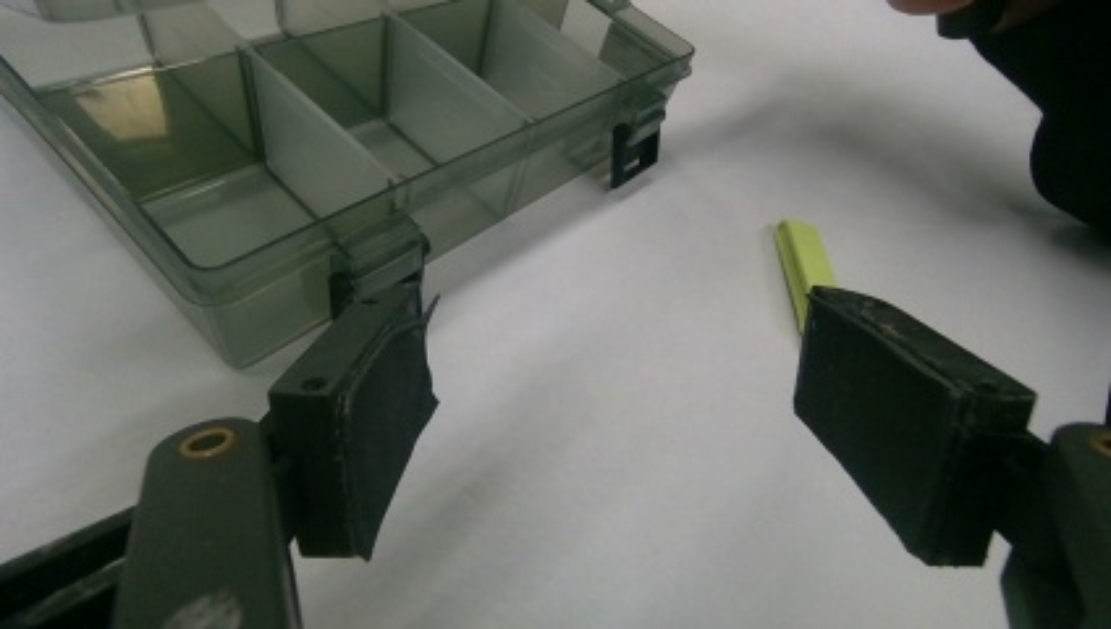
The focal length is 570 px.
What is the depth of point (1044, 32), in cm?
25.7
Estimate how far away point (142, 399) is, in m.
0.133
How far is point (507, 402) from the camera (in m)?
0.158
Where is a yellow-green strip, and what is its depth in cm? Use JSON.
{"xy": [803, 260], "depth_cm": 21.2}
